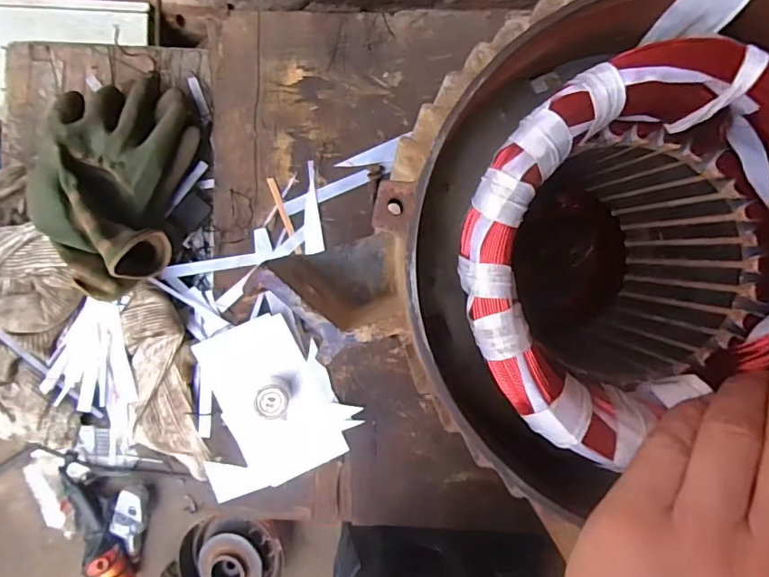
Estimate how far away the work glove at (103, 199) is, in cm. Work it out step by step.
Edges: (113, 84), (113, 300)
Actual span ≈ 18.6 cm
Span in the image = 300 - 84 = 216 px
Focal length ≈ 520 px
Depth = focal length × actual span / span in the image = 520 × 18.6 / 216 = 44.8 cm
